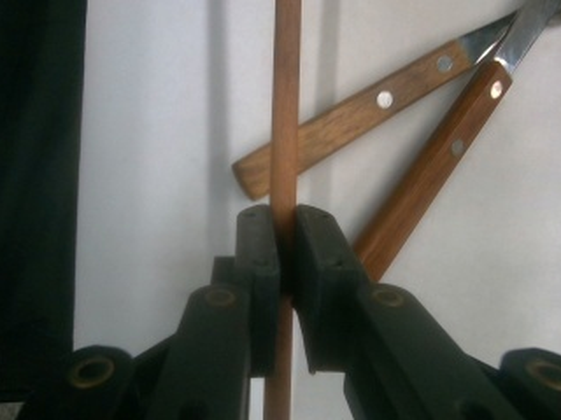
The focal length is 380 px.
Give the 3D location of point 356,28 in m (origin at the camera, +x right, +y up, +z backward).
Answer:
(0.030, 0.071, -0.153)

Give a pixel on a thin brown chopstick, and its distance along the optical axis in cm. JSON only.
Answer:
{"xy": [286, 105], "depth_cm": 8.7}

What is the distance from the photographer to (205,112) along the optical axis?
0.141 m

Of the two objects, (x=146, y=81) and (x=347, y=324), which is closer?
(x=347, y=324)

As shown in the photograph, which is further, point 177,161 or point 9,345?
point 9,345

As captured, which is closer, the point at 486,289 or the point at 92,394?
the point at 92,394

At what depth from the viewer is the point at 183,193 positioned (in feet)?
0.461

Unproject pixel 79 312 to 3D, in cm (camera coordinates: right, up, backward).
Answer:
(-7.4, -3.8, -13.3)

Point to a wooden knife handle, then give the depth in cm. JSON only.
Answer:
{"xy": [333, 135], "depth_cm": 14.0}

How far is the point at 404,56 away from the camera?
15.7 centimetres

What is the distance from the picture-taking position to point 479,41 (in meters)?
0.152

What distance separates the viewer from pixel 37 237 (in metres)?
0.181

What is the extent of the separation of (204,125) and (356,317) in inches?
3.81

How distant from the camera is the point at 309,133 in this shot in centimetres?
13.8

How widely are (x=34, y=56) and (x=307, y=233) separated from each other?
0.518 ft

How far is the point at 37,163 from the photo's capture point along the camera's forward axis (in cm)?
17.1

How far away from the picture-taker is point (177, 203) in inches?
5.51

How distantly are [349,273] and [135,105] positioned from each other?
104 millimetres
